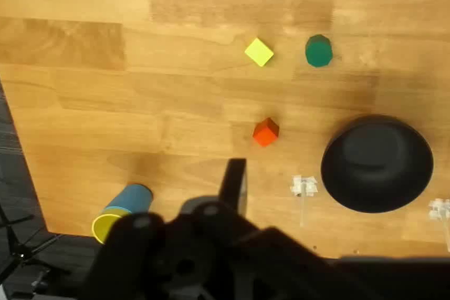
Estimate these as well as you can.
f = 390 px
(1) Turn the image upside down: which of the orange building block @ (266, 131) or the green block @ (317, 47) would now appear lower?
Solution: the green block
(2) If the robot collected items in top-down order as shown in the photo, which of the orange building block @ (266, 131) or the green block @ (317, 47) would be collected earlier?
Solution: the green block
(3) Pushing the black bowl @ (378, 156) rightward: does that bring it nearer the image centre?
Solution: no
